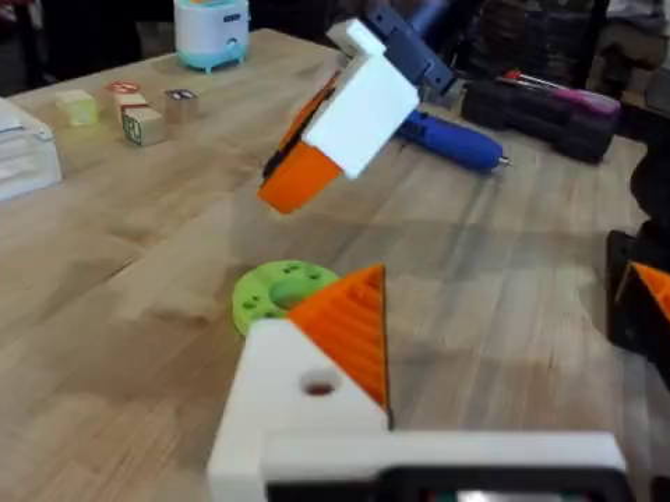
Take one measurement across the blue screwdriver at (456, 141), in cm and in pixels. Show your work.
Physical size ≈ 4.7 cm
Edges: (448, 159), (464, 127)
Apparent size = √((464 - 448)² + (159 - 127)²) = 36 px
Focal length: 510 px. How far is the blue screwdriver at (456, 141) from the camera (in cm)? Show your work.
Distance from the camera = focal length × physical size / apparent size = 510 × 4.7 / 36 = 66.6 cm
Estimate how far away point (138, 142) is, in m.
0.55
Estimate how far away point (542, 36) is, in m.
1.74
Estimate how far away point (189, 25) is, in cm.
71.5
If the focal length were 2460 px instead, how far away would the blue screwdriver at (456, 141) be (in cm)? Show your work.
Distance from the camera = focal length × physical size / apparent size = 2460 × 4.7 / 36 = 321.2 cm
